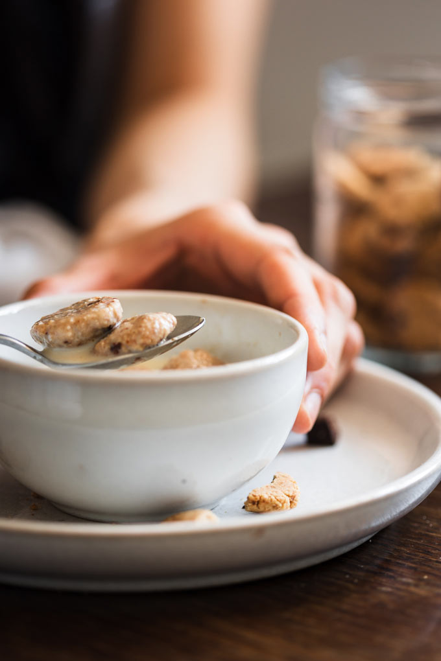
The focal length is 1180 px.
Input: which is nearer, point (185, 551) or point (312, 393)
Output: Point (185, 551).
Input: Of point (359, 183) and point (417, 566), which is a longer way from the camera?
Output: Point (359, 183).
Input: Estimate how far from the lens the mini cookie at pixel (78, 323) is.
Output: Roughly 37.3 cm.
